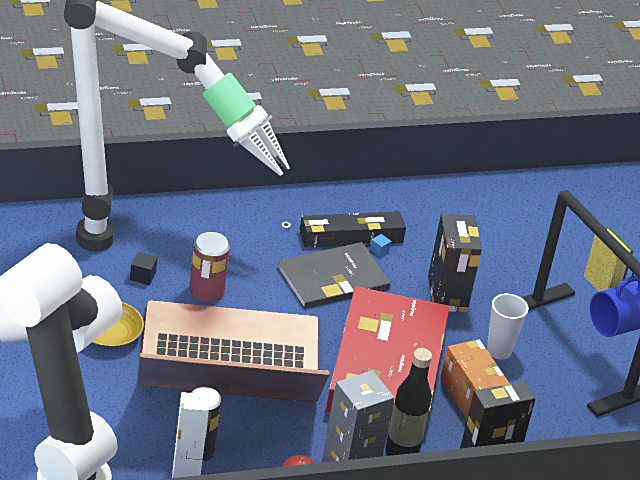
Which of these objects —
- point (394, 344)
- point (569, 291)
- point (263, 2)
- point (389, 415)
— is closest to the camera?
point (389, 415)

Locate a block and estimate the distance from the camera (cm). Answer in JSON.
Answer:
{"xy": [143, 268], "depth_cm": 382.0}

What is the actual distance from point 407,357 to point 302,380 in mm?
259

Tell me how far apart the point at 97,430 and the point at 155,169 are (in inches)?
30.81

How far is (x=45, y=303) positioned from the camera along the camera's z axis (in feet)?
10.40

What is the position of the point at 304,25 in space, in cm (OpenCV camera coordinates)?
(-4.3, -60.2, 582.5)

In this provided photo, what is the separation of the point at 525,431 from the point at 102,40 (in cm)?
247.5

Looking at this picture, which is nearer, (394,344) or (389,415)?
(389,415)

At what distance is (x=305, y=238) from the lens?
3965mm

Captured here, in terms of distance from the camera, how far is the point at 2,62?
18.111 ft

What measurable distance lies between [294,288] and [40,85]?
180.4 centimetres

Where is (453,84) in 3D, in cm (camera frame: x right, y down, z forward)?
(36.6, -42.7, 569.7)

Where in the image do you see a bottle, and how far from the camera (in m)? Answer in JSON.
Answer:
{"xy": [411, 408], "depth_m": 3.492}

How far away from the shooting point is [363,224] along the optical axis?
3989 millimetres

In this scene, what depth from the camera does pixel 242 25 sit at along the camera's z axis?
227.86 inches

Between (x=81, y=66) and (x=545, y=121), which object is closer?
(x=81, y=66)

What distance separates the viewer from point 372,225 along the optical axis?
3990 mm

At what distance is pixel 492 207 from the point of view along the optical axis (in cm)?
414.2

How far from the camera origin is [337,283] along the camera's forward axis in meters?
3.89
